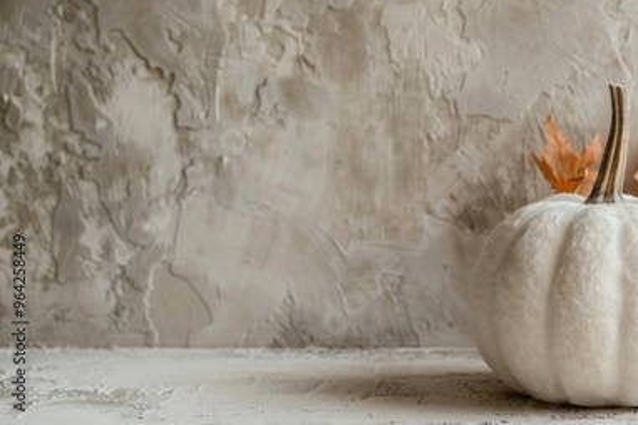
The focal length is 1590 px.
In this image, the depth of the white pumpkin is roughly 111 cm.
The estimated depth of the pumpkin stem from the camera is 118 cm.
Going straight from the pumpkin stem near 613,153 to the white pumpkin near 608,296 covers 12 cm.
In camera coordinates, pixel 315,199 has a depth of 144 cm.
